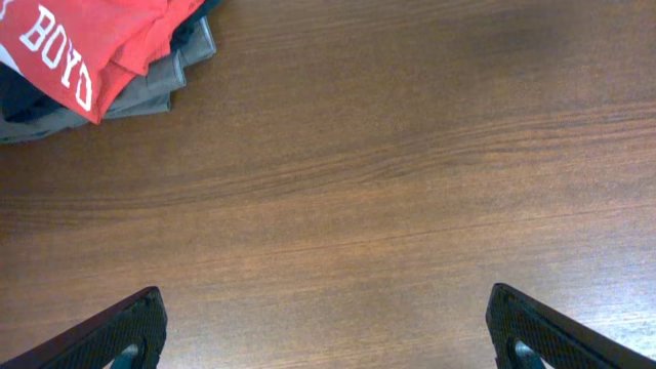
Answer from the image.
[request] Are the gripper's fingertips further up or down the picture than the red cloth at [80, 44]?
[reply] Down.
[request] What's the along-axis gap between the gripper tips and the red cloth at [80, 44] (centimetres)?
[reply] Roughly 27.4 centimetres.
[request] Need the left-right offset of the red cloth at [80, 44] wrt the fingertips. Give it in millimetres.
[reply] Left 240 millimetres.
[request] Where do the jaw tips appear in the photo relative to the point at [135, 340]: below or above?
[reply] Above.
